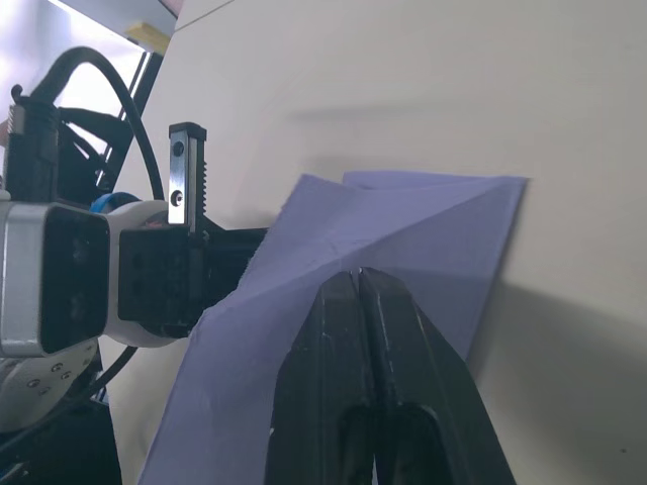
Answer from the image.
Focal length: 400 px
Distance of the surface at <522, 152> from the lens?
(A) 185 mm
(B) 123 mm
B
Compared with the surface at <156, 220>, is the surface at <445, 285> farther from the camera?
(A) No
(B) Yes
A
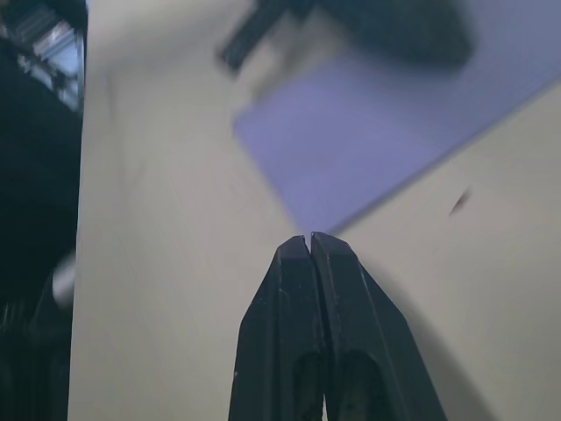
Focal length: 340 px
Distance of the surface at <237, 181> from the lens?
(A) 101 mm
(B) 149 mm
B
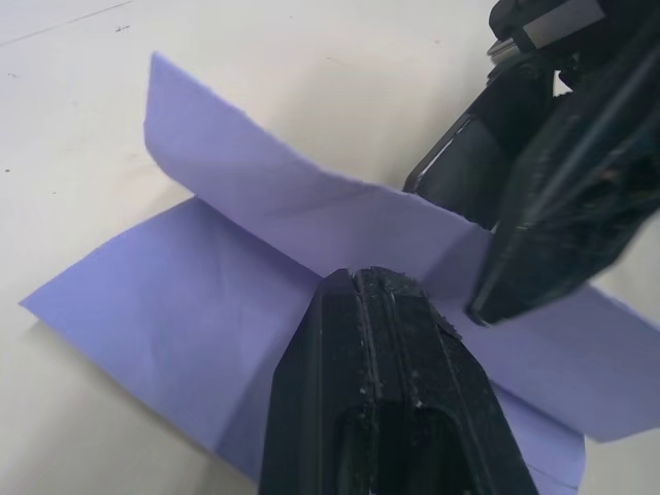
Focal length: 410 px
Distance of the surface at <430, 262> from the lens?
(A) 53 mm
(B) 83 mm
B
